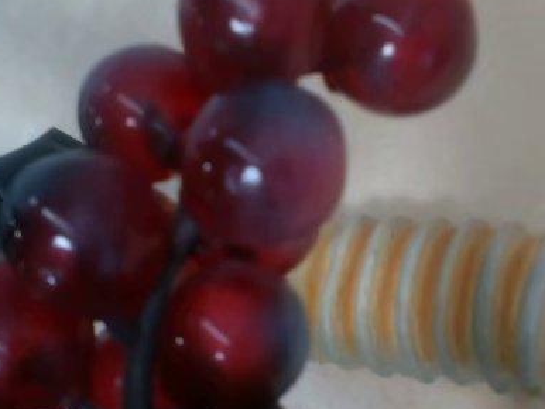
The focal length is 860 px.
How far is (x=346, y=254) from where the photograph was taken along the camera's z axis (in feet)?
0.908

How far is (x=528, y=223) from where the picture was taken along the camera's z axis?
0.885 ft

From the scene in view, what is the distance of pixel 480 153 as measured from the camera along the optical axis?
27.9 cm

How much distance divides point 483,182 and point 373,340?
0.061 metres

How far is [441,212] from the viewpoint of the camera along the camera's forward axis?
0.287 m

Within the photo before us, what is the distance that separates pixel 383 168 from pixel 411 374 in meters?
0.072

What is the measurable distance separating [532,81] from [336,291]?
8.7 cm

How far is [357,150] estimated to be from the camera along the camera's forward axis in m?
0.307

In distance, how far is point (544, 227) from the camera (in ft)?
0.876

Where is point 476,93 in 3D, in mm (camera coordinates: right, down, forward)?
(65, -35, 280)

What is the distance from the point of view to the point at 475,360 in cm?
25.7

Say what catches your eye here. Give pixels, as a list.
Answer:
- stem (141, 382)

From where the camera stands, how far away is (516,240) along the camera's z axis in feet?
0.839

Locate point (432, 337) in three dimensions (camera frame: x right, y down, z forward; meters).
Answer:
(0.047, 0.040, 0.258)

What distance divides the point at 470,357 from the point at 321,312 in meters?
0.049
